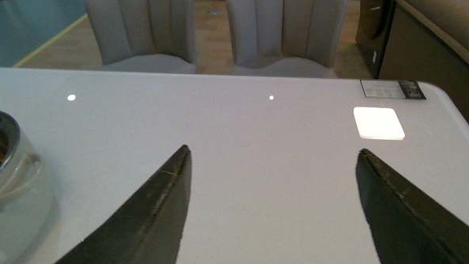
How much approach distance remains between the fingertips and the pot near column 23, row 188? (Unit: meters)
0.181
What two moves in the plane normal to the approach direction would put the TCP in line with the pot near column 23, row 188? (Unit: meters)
left by 0.273 and down by 0.217
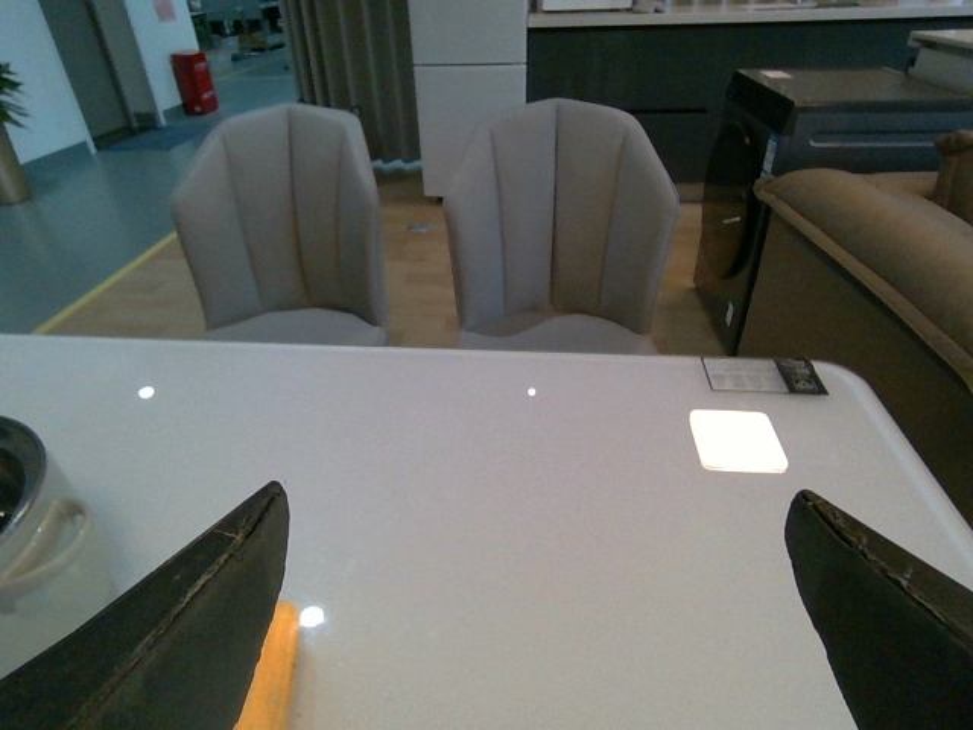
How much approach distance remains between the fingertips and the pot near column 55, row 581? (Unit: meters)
0.185
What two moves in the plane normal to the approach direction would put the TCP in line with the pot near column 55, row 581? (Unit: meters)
left by 0.281 and down by 0.234
